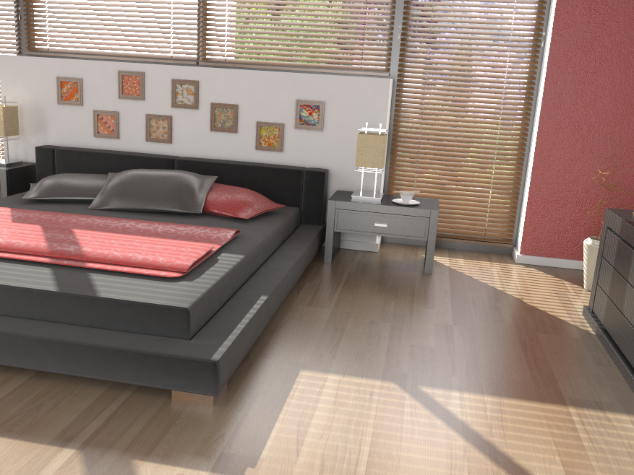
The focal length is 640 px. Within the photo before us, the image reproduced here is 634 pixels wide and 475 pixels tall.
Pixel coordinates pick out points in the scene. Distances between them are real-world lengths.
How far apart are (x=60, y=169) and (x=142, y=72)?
0.93m

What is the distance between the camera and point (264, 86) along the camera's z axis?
4450 mm

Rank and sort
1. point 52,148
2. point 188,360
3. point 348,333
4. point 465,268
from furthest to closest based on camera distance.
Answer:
point 52,148 > point 465,268 > point 348,333 > point 188,360

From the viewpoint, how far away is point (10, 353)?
238 centimetres

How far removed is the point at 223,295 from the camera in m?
2.78

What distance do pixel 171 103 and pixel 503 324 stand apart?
2.76 meters

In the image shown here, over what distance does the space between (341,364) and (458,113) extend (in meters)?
2.48

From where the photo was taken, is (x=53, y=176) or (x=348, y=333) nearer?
(x=348, y=333)

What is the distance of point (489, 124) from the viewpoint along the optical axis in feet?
15.0

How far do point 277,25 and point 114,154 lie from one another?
150 cm

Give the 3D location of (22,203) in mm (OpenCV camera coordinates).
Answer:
(-1832, -213, 3967)

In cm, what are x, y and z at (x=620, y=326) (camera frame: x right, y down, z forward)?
(139, 41, 294)

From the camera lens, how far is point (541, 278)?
13.7 ft

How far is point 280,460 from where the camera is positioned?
201 cm

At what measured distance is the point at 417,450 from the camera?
2122 mm

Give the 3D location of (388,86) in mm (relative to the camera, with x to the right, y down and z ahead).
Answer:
(480, -1011, 4306)

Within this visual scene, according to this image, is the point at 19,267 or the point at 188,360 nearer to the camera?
the point at 188,360

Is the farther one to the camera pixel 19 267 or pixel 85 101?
pixel 85 101

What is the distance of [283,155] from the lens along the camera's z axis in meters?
4.54

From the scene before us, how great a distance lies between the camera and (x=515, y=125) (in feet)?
14.7

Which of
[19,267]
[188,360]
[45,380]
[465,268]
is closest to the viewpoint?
[188,360]

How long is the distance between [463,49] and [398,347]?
95.2 inches

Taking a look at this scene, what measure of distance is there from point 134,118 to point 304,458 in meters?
3.33
